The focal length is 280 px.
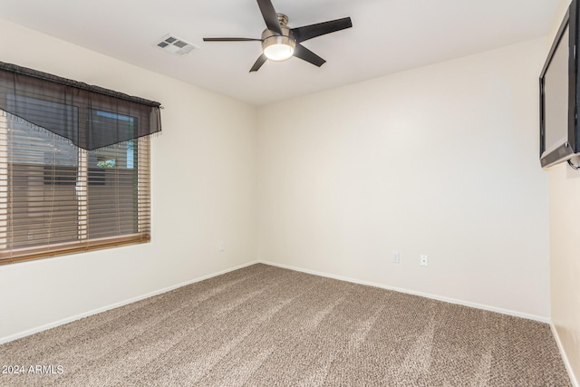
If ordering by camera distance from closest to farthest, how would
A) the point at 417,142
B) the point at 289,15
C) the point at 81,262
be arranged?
the point at 289,15, the point at 81,262, the point at 417,142

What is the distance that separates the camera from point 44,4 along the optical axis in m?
2.02

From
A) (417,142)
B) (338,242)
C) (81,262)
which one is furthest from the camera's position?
(338,242)

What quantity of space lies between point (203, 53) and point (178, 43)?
25 centimetres

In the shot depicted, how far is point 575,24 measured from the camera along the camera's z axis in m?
1.36

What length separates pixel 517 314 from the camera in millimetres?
2568

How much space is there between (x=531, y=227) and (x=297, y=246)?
261 cm

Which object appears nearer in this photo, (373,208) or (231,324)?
(231,324)

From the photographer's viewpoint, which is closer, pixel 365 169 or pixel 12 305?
pixel 12 305

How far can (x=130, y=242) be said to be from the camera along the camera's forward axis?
299 centimetres

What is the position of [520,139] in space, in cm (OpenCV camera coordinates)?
(209, -49, 255)

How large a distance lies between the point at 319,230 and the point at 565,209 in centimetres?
245

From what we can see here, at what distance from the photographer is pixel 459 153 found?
2.84 m

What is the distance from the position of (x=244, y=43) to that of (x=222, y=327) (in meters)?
2.49

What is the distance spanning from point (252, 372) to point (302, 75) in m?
2.91

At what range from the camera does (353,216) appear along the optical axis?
354 cm

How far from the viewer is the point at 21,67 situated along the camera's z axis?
85.8 inches

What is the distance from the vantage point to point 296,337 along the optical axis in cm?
223

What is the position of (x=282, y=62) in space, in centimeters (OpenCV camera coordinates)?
(-8, -136, 295)

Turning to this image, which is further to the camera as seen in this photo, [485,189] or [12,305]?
[485,189]

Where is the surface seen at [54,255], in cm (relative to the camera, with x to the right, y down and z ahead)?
(-203, 53, 243)

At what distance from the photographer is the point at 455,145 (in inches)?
113

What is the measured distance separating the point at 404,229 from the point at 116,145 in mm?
3206
